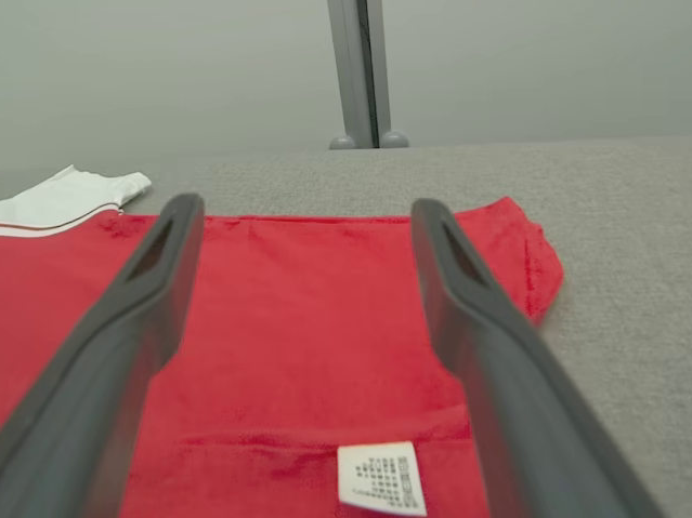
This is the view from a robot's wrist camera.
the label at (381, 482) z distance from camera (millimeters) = 161
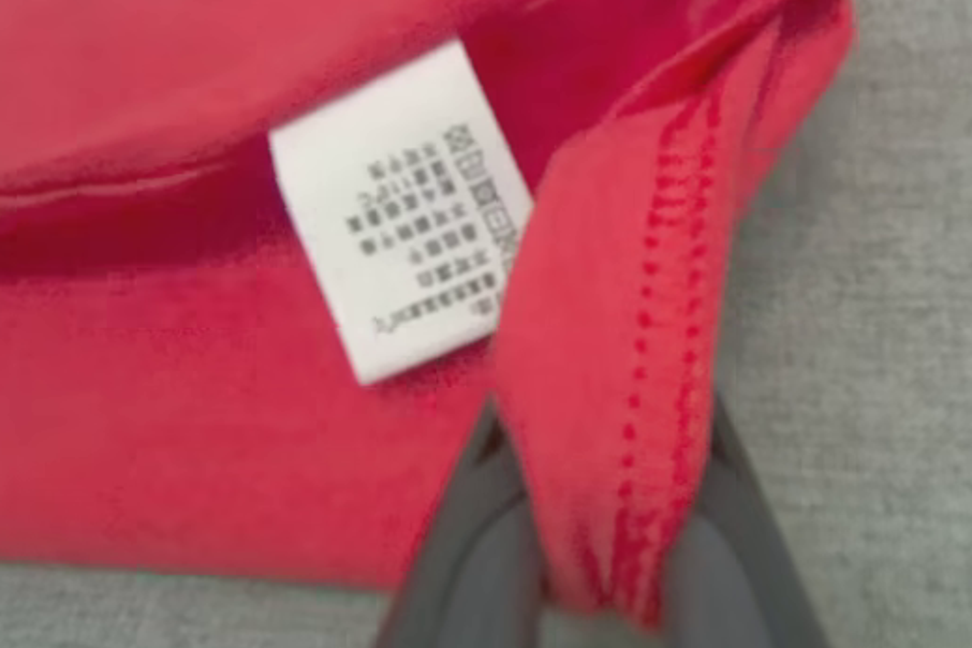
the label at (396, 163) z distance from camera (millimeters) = 100
